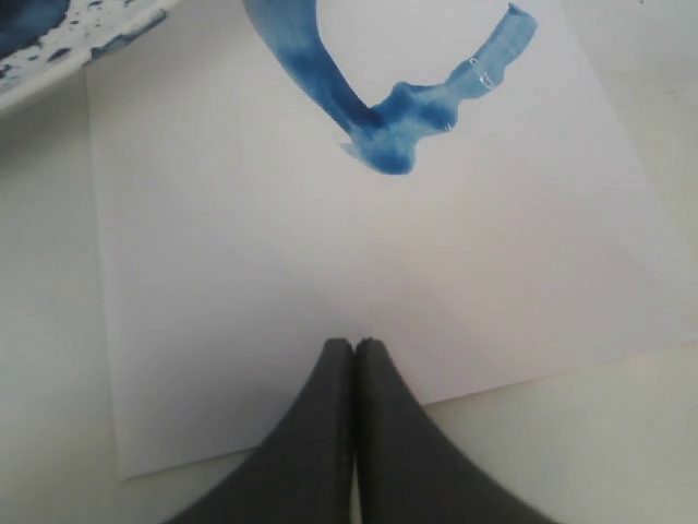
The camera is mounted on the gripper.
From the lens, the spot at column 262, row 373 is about 12.1 cm away.
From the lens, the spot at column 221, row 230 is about 13.3 cm away.
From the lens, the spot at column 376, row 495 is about 6.6 cm away.
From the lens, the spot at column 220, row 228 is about 13.4 cm away.
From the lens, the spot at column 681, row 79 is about 27.0 cm away.
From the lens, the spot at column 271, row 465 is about 7.1 cm away.
